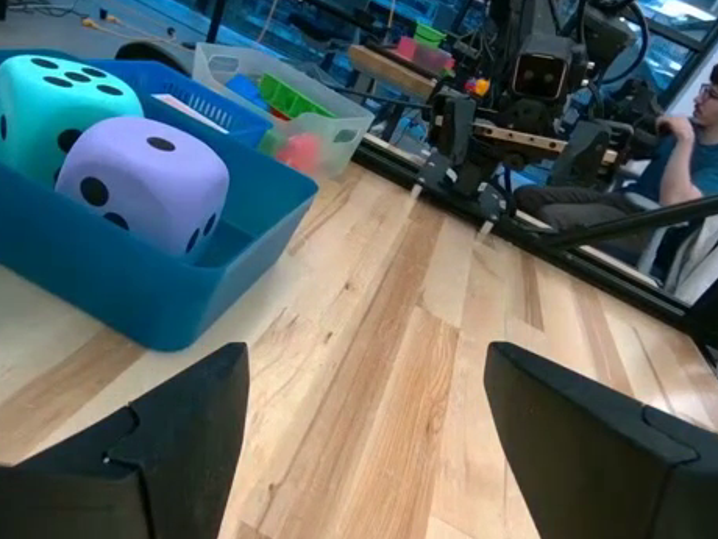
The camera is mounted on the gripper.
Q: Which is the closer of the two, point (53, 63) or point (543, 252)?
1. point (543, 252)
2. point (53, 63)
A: 2
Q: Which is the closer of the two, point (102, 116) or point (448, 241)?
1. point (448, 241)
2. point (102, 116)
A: 2
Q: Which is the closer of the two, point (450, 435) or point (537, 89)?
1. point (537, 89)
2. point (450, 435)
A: 2
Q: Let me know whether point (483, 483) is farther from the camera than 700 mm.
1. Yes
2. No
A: 2
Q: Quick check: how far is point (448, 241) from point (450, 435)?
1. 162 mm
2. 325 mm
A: 2
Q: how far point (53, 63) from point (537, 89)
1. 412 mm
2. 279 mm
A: 1
